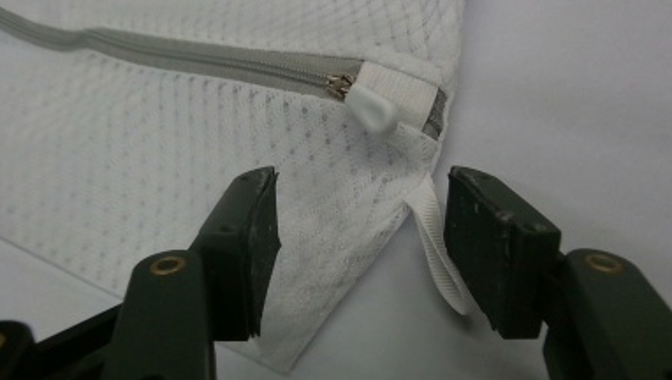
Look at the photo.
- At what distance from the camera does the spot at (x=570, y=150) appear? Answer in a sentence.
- In camera coordinates, the spot at (x=570, y=150) has a depth of 125mm.
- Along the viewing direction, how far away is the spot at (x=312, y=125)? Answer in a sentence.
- The distance from the camera to the spot at (x=312, y=125) is 140mm.
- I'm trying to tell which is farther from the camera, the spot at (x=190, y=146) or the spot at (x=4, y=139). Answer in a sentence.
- Of the spot at (x=190, y=146) and the spot at (x=4, y=139), the more remote from the camera is the spot at (x=4, y=139).
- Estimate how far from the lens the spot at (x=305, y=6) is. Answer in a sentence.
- The range from the camera to the spot at (x=305, y=6) is 165mm.
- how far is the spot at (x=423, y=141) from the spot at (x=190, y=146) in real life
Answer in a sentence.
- distance from the spot at (x=190, y=146) to the spot at (x=423, y=141) is roughly 101mm
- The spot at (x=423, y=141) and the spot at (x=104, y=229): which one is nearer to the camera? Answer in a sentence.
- Comparing the spot at (x=423, y=141) and the spot at (x=104, y=229), the smaller distance from the camera belongs to the spot at (x=423, y=141).
